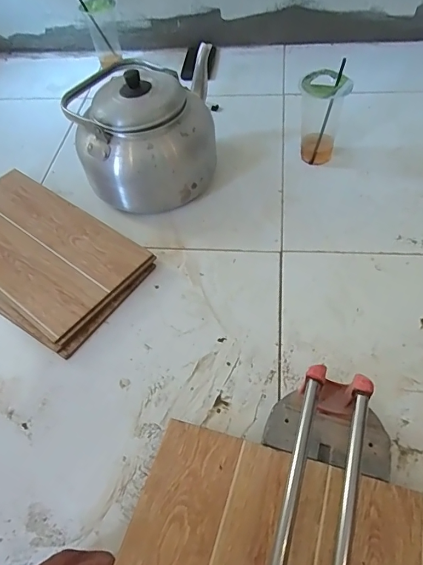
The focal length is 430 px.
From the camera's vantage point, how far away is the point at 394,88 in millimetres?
1038

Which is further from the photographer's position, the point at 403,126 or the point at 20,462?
the point at 403,126

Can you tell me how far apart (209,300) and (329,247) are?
23.0 cm

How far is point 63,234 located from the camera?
74.8 centimetres

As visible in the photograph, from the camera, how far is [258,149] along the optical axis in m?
0.91

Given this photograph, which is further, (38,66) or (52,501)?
(38,66)

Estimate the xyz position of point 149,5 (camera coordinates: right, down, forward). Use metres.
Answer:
(-0.166, -0.747, 1.156)

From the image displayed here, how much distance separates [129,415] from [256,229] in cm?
38.4

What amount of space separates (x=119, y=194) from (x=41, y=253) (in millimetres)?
190

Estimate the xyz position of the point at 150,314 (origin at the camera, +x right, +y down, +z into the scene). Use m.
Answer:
(-0.096, 0.050, 0.676)

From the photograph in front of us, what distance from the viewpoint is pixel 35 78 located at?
1172mm

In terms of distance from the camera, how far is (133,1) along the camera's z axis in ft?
3.79

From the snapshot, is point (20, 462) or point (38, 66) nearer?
point (20, 462)

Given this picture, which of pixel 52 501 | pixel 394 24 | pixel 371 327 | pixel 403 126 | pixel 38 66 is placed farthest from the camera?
pixel 38 66

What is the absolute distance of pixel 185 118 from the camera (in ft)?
2.41

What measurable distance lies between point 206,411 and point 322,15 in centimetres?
109.9

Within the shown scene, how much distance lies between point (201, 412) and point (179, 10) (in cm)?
108.5

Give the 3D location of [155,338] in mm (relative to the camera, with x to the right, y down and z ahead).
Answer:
(-85, 84, 647)

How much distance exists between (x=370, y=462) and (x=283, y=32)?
44.77 inches

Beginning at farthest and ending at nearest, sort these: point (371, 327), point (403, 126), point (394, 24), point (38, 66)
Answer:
point (38, 66) > point (394, 24) > point (403, 126) > point (371, 327)

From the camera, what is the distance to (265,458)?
49.9 centimetres

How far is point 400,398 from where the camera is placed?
56.3cm

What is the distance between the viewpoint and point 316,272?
27.53 inches
